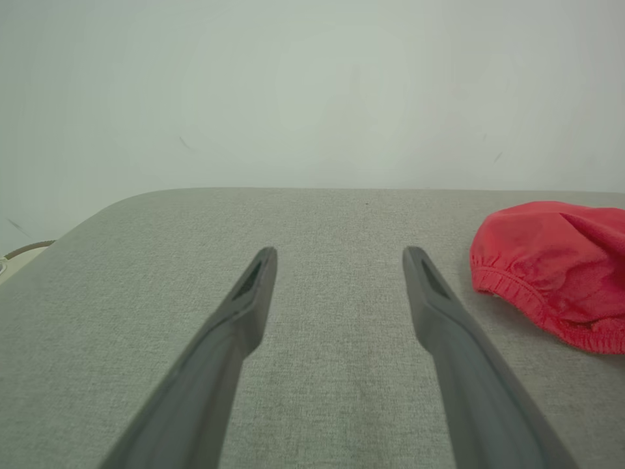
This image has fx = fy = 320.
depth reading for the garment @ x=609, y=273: 7.6 in
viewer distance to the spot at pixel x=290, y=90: 19.9 in
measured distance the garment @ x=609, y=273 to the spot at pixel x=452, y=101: 14.9 in
